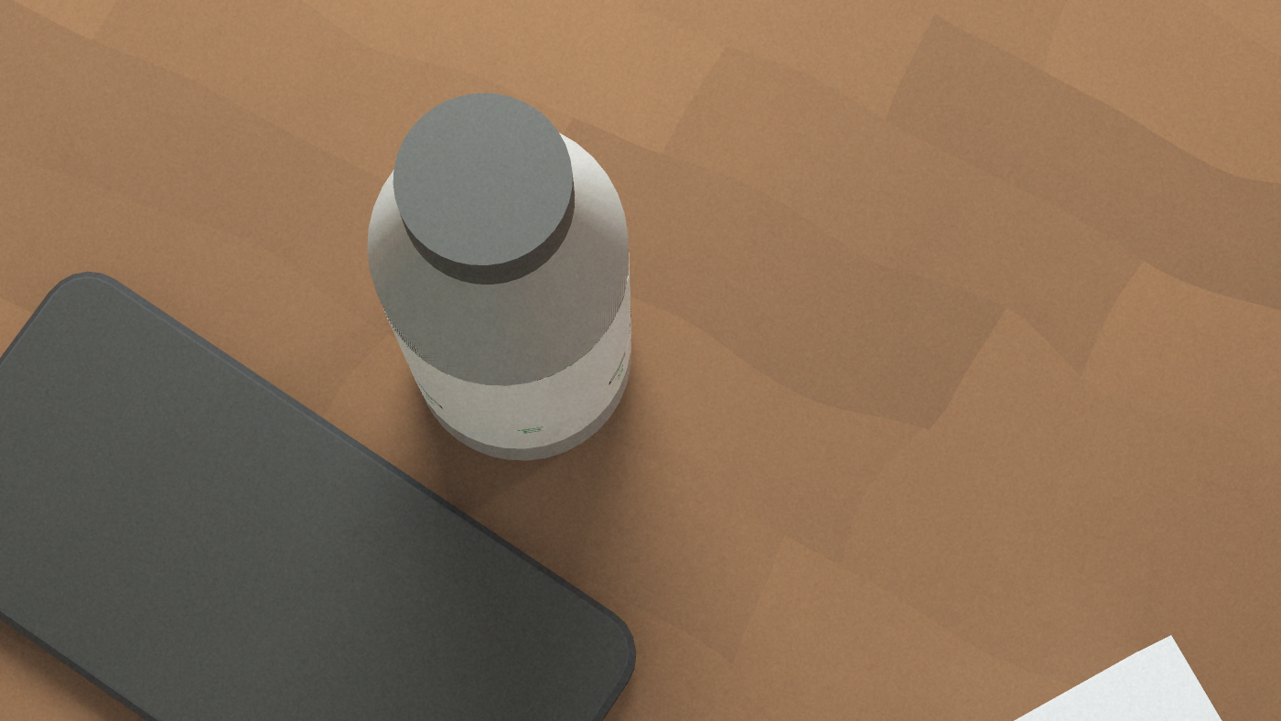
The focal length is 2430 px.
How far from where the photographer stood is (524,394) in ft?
1.520

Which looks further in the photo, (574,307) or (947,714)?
(947,714)

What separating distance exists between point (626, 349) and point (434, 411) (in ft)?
0.156

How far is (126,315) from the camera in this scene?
1.741ft

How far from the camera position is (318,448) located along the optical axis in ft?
1.720

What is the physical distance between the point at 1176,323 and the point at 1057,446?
3.9cm

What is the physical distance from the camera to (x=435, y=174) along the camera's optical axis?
1.330 feet

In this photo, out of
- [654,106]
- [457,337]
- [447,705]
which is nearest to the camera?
[457,337]

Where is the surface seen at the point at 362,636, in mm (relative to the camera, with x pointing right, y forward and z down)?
(-59, 515, 59)

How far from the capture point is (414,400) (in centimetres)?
53.5

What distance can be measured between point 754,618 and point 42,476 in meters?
0.156

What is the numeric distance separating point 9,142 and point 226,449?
0.090 metres

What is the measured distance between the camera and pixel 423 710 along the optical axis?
512 mm

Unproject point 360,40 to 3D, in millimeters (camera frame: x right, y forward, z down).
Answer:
(-64, 553, -73)

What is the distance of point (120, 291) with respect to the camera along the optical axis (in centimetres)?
53.2

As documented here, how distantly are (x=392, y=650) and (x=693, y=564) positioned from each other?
6.7cm

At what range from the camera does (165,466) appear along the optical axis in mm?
523

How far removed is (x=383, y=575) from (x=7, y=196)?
123mm

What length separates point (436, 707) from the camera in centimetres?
51.2

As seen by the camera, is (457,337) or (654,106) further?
(654,106)

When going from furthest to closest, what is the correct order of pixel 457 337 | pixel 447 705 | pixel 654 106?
pixel 654 106, pixel 447 705, pixel 457 337

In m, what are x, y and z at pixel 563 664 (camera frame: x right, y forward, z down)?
(-0.016, 0.514, 0.064)

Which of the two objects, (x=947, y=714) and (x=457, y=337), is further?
(x=947, y=714)
